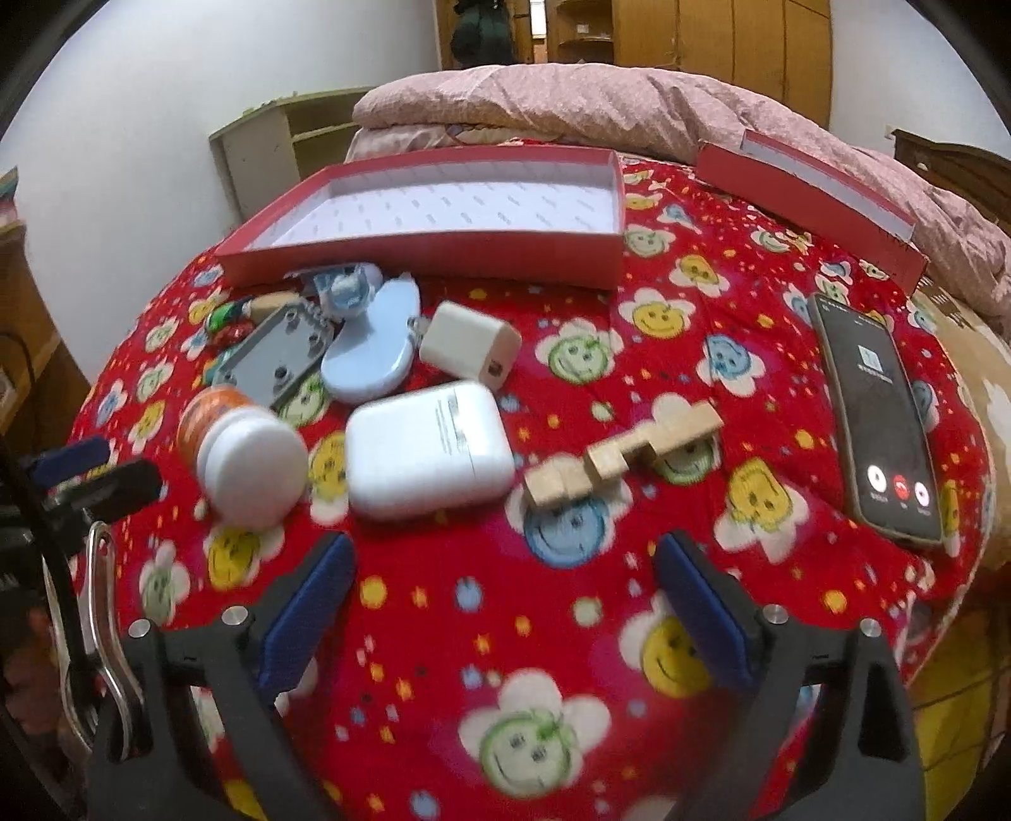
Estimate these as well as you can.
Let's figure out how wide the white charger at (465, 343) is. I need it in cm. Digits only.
2.5
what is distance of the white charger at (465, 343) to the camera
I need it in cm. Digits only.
13.9
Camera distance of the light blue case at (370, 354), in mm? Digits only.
154
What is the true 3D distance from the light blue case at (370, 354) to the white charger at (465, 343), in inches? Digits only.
1.7
